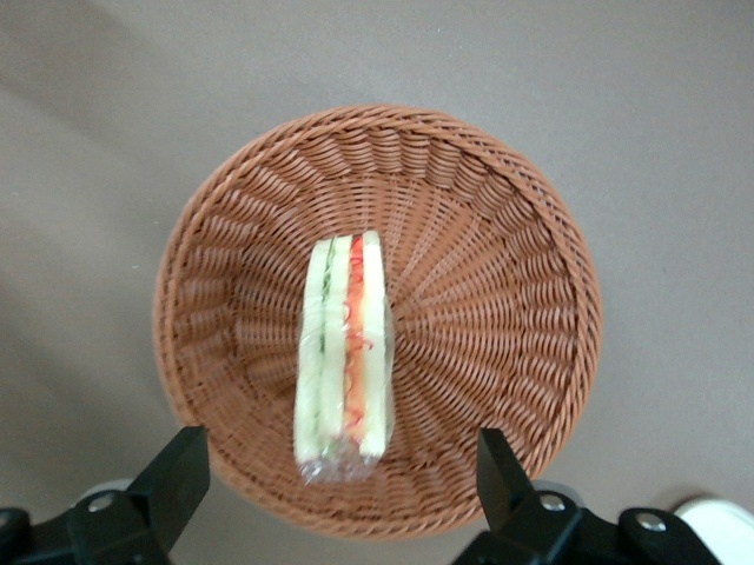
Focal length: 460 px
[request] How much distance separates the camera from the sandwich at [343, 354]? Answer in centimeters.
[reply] Approximately 25.4 cm.
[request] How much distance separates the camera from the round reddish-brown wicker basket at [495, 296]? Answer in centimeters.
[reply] Approximately 33.1 cm.
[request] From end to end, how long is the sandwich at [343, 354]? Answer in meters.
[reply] Approximately 0.150 m.
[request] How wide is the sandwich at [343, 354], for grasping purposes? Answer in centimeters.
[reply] Approximately 5.3 cm.
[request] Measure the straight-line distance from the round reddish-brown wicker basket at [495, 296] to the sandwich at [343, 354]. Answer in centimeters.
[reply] Approximately 13.3 cm.
